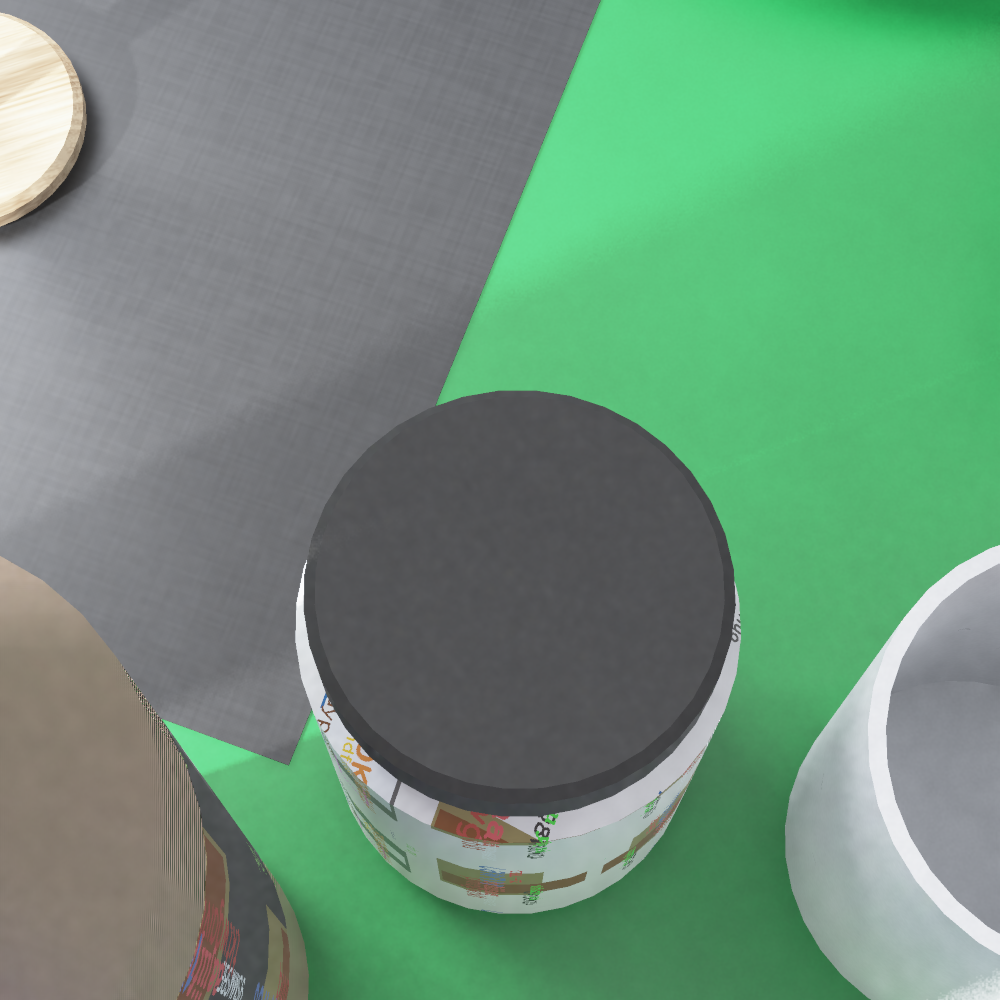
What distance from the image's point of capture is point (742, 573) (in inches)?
16.80

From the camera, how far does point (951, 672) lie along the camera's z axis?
1.336ft

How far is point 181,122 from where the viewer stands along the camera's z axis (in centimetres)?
46.5

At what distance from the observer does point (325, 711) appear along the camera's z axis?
0.319 m

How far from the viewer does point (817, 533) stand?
430 mm

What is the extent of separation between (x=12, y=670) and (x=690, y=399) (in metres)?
0.258

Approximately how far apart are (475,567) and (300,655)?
0.121 feet

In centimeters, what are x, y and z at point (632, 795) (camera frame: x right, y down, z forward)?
(2.2, 4.9, 31.4)

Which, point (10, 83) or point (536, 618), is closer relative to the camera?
point (536, 618)

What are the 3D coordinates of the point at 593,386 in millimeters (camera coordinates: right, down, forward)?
(22, -26, 442)

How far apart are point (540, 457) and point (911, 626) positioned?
6.9 cm

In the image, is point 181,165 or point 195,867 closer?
point 195,867

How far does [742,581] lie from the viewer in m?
0.426

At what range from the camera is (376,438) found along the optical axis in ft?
1.434

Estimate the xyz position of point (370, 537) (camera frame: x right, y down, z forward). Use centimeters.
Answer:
(-2.1, 0.6, 31.0)

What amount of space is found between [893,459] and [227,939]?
21.8 cm

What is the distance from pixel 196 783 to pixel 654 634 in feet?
0.261

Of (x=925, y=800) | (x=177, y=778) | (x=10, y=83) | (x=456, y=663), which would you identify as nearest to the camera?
(x=177, y=778)

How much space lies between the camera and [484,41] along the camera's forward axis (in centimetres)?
47.3

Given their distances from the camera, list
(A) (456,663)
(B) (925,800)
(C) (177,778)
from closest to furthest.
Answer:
(C) (177,778) < (A) (456,663) < (B) (925,800)

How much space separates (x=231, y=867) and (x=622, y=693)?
0.217 feet

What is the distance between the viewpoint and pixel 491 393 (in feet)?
1.051
